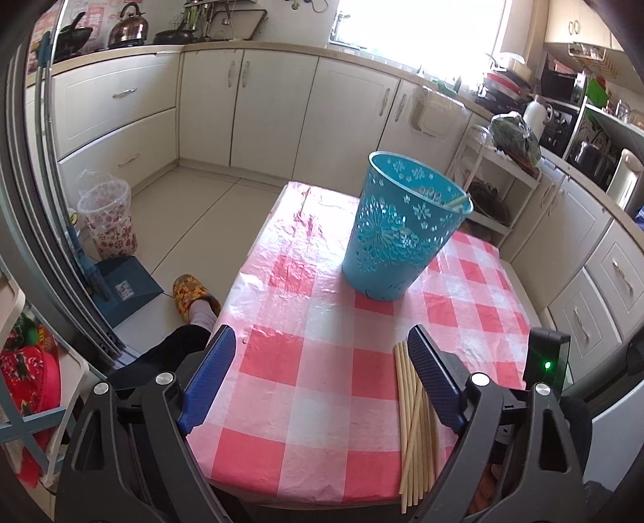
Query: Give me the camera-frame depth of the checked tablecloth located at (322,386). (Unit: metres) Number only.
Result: 0.219
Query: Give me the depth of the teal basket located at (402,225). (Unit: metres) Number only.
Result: 0.234
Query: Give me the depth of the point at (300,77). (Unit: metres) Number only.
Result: 0.901
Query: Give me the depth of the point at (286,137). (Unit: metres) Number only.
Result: 1.120
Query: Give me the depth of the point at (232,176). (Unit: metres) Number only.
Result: 1.314
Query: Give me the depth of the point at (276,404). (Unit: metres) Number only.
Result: 0.195
